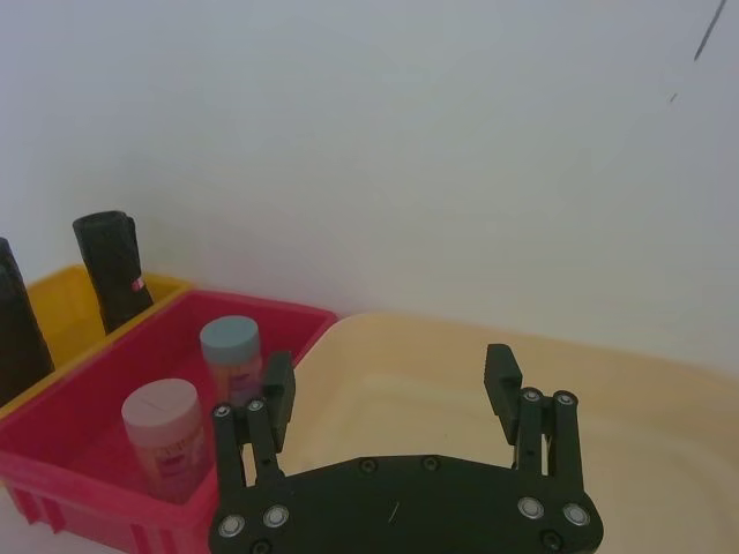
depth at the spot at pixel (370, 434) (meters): 0.40
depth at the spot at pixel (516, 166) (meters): 0.35
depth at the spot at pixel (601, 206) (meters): 0.34
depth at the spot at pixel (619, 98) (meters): 0.30
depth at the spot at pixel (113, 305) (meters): 0.44
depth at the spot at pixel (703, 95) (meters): 0.28
